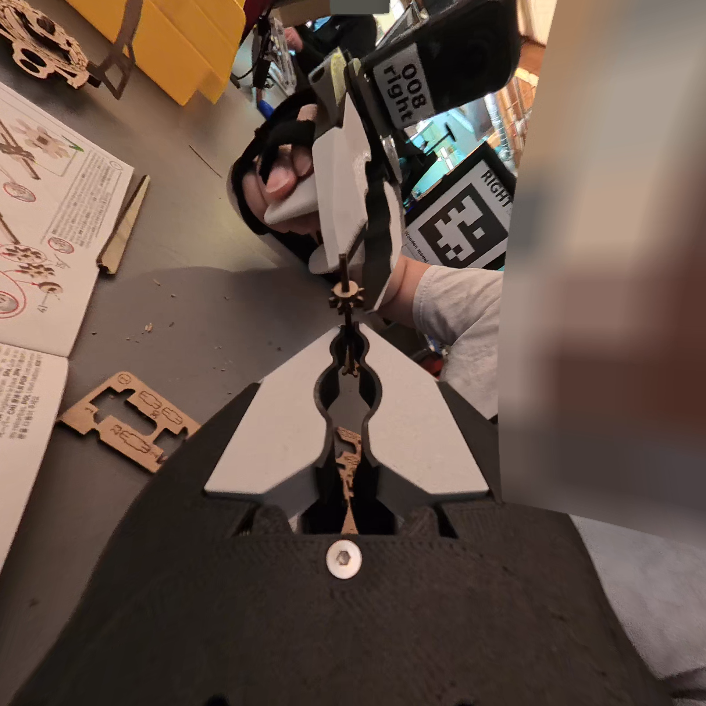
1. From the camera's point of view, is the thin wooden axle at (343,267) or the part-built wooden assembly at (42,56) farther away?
the part-built wooden assembly
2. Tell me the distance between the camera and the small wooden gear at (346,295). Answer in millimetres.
118 mm
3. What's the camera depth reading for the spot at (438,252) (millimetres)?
744 mm
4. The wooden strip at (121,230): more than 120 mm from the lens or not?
yes
